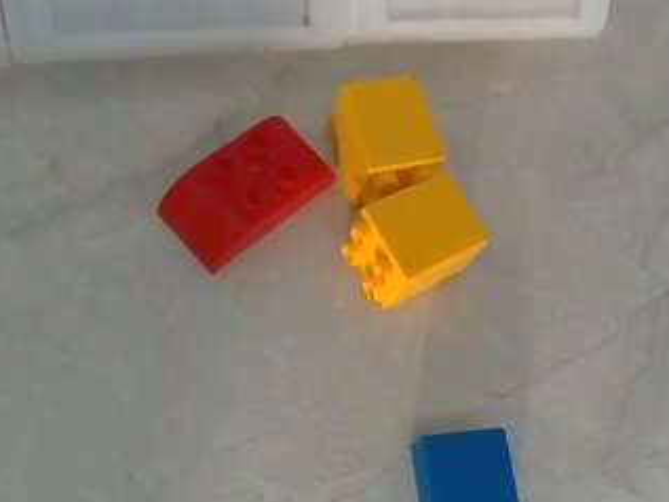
1. If you edit the photo so the red brick @ <247, 192> and the blue brick @ <467, 490> trade places, would the blue brick @ <467, 490> then be on the left or right of the red brick @ <247, 192>?
left
2. If the screen darkens row by row starting at the bottom, which of the blue brick @ <467, 490> or the red brick @ <247, 192> goes dark first?
the blue brick
3. A tool is carried from the red brick @ <247, 192> straight over to the blue brick @ <467, 490>. Does it head left or right in the picture?
right
